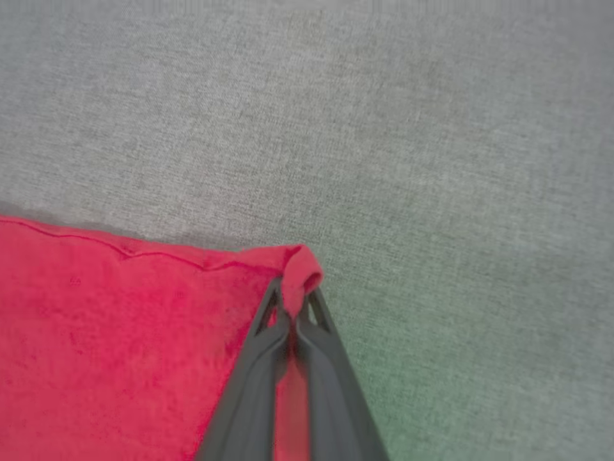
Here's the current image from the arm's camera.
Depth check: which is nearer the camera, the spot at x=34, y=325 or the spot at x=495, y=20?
spot at x=34, y=325
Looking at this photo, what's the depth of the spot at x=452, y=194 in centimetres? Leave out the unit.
15.3
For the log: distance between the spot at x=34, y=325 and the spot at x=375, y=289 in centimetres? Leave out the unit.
14.6
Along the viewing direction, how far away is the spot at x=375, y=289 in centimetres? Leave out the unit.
14.7
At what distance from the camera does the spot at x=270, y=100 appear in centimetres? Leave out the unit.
16.8
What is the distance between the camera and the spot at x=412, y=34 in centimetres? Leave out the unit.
16.8
